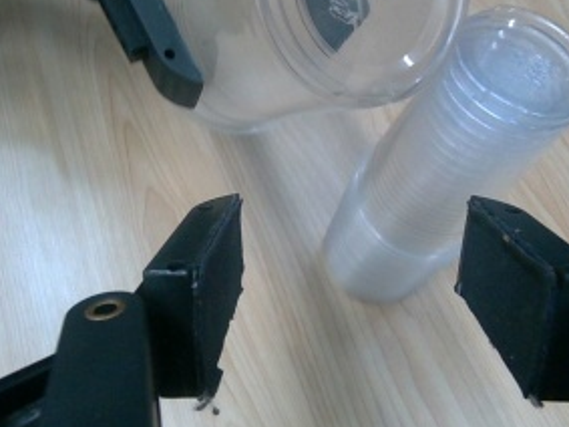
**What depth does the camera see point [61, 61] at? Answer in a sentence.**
From the lens, point [61, 61] is about 34.3 cm away.

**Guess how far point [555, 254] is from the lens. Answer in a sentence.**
The camera sees point [555, 254] at a depth of 7.2 cm.

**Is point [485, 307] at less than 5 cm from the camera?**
Nope

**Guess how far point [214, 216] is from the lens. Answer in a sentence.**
Point [214, 216] has a depth from the camera of 9.2 cm.

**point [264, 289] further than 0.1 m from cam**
Yep

